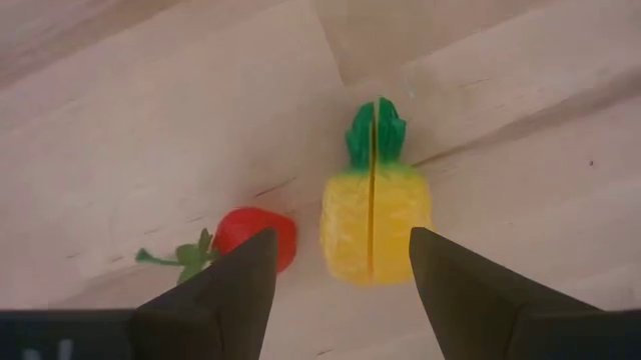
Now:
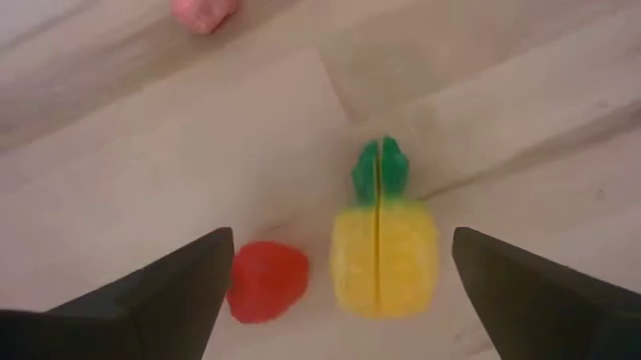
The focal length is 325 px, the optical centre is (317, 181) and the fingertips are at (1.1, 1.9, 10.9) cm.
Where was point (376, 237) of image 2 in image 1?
[371, 204]
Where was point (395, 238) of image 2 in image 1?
[390, 206]
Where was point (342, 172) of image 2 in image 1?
[335, 134]
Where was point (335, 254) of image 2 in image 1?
[326, 221]
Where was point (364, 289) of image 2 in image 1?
[356, 258]
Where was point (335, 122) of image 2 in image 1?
[328, 81]
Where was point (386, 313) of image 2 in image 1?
[377, 281]
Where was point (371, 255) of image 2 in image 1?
[365, 223]
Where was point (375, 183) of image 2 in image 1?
[370, 149]
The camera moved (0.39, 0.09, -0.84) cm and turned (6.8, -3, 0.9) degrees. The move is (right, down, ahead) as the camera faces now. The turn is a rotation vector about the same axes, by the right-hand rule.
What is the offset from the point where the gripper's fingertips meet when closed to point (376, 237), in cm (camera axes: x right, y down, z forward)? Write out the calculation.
Same point in image 1: (371, 204)
Lens distortion: small
Without the rotation = (371, 204) rotated by (-6.8, 3, -0.9) degrees = (390, 243)
Disparity in x = 390 - 376 = 14 px
Pixels from centre = 390 - 317 = 73 px
Depth = (focal length · move right - pixels from centre · move ahead) / disparity = (325 · 0.39 - 73 · (-0.84)) / 14 = (126.75 - (-61.32)) / 14 = 188.07 / 14 = 13.4 cm
Right of the camera = (x - centre x) · depth / focal length = (376 - 317) · 13.4 / 325 = 2.4 cm
Down from the camera = (y - centre y) · depth / focal length = (237 - 181) · 13.4 / 325 = 2.3 cm
Offset = (right, down, depth) - fingertips = (2.4, 2.3, 13.4) - (1.1, 1.9, 10.9) = (1.3, 0.4, 2.5) cm
Is that point where the fingertips would close? no
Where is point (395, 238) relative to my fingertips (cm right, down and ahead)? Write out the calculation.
Same point in image 1: (390, 206)
Lens distortion: small
Without the rotation = (390, 206) rotated by (-6.8, 3, -0.9) degrees = (410, 245)
Disparity in x = 410 - 395 = 15 px
Pixels from centre = 410 - 317 = 93 px
Depth = (focal length · move right - pixels from centre · move ahead) / disparity = (325 · 0.39 - 93 · (-0.84)) / 15 = (126.75 - (-78.12)) / 15 = 204.87 / 15 = 13.7 cm
Right of the camera = (x - centre x) · depth / focal length = (395 - 317) · 13.7 / 325 = 3.3 cm
Down from the camera = (y - centre y) · depth / focal length = (238 - 181) · 13.7 / 325 = 2.4 cm
Offset = (right, down, depth) - fingertips = (3.3, 2.4, 13.7) - (1.1, 1.9, 10.9) = (2.2, 0.5, 2.8) cm
Is that point where the fingertips would close? no
